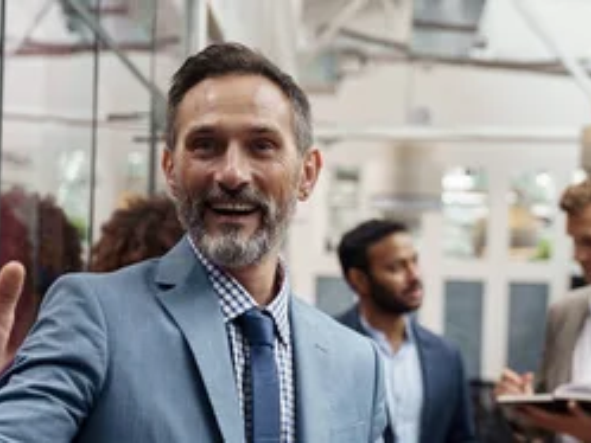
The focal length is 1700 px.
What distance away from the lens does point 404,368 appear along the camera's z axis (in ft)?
15.4

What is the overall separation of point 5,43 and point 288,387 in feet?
7.76

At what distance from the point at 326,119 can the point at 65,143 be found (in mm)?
6266

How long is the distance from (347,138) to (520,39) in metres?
1.86

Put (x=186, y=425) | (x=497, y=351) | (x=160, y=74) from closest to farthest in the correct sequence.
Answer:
(x=186, y=425), (x=160, y=74), (x=497, y=351)

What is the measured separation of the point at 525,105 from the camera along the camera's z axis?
11287mm

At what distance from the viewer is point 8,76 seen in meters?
4.12

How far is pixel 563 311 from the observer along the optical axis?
15.5ft

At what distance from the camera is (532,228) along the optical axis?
1032 centimetres

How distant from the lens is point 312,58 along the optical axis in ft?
34.7

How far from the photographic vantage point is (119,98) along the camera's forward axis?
5557 mm

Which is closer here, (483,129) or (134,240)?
(134,240)

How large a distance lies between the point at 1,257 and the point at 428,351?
1286 millimetres

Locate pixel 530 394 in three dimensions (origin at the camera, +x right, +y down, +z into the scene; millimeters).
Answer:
(615, 455, 4426)

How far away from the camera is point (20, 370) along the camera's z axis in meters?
1.74

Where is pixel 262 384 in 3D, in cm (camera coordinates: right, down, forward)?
(-4, 18, 185)

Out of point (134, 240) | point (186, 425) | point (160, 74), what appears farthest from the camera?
point (160, 74)

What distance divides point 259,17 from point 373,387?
582 centimetres

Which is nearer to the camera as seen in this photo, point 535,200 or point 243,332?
point 243,332

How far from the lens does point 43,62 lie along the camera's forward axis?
4.55m

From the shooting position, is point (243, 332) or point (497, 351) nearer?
point (243, 332)

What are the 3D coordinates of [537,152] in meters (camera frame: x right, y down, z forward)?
(1.52, -0.43, 10.61)

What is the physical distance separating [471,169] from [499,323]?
1.03 meters
